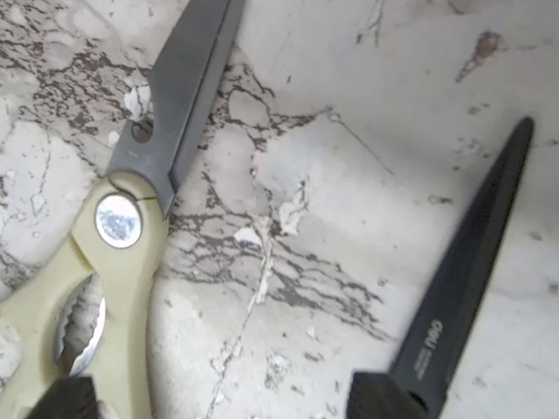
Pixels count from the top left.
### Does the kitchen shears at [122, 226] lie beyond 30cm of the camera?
No.

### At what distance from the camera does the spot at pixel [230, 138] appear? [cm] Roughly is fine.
15

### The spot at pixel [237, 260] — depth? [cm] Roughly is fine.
16

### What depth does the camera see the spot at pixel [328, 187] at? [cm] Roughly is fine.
15

